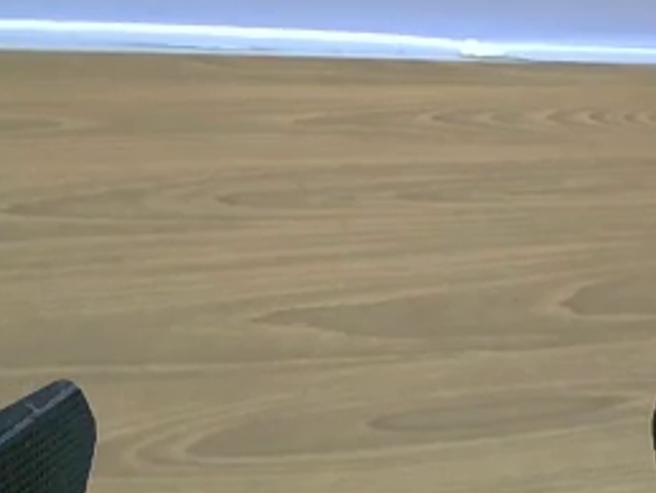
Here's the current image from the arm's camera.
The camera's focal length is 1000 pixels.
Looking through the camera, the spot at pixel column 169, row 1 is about 0.71 meters away.
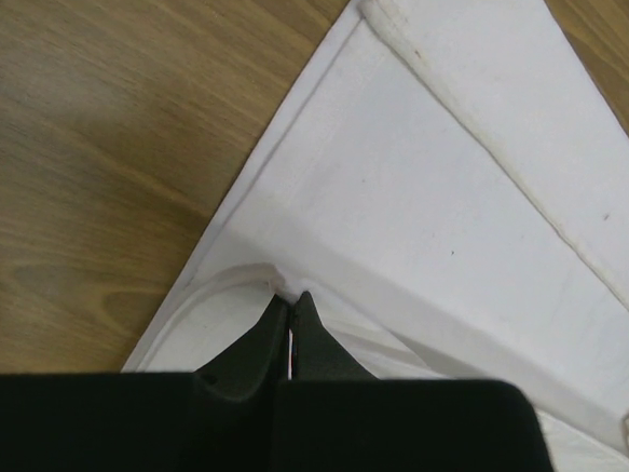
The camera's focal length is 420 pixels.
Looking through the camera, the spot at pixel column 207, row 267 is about 0.20 meters away.
